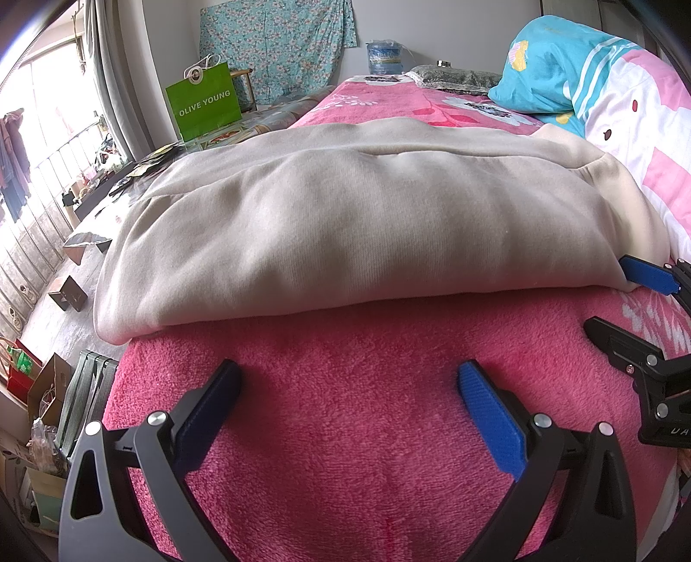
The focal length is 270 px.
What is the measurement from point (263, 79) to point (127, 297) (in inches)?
188.24

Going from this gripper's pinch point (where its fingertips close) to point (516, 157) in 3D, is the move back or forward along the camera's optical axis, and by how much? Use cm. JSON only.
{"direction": "forward", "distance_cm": 6.5}

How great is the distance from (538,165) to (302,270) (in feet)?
0.784

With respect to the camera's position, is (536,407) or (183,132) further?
(183,132)

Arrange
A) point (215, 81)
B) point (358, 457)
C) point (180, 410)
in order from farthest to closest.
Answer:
point (215, 81) → point (358, 457) → point (180, 410)

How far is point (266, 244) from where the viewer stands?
130 mm

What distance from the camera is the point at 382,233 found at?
0.126 metres

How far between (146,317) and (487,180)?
23.8 cm

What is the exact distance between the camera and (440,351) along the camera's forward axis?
5.46 inches

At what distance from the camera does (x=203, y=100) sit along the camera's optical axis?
42.57 inches

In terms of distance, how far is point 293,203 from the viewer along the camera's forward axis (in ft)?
0.448

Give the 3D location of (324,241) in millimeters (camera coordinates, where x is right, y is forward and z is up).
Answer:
(-9, 126, 22)

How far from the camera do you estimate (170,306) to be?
13.1 cm

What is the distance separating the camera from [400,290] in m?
0.139

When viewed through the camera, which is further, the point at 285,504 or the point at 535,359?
the point at 535,359

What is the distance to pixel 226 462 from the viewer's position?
102 millimetres

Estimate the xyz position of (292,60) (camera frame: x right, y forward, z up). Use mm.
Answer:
(-811, 3020, 3516)

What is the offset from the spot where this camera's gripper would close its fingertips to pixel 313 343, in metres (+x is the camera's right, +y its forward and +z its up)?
(-0.017, 0.016, 0.003)

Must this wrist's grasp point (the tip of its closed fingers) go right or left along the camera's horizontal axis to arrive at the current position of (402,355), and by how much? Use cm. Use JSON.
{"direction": "right", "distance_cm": 3.1}

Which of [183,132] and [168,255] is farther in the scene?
[183,132]

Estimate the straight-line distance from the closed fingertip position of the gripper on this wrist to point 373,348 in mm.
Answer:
20

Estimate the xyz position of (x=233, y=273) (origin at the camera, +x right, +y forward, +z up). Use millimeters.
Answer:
(-57, 130, 7)

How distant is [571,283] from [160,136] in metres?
5.046

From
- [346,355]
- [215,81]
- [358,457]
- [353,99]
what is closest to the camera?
[358,457]

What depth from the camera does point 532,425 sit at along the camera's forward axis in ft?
0.218

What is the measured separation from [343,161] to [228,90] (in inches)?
59.37

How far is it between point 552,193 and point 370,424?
0.228 m
